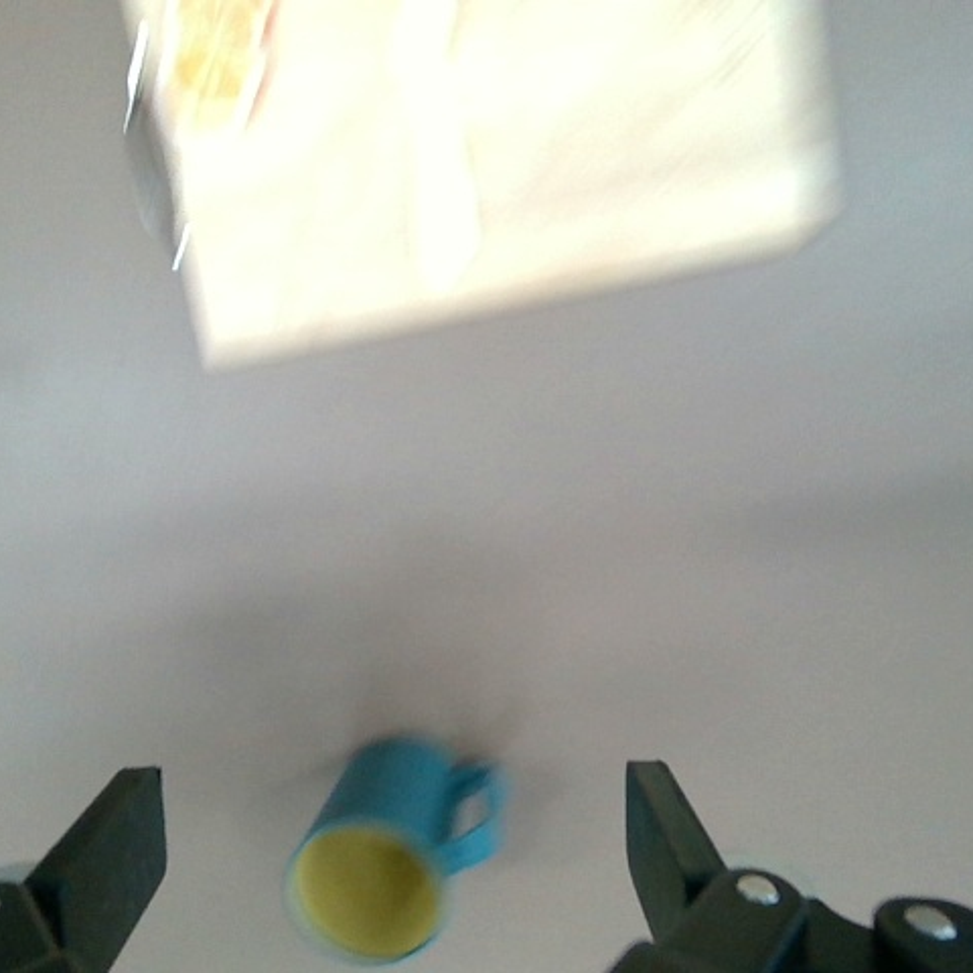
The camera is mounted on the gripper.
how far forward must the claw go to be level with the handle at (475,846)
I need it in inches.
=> 8.2
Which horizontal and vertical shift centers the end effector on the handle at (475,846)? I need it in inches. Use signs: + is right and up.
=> (1.1, -5.6)
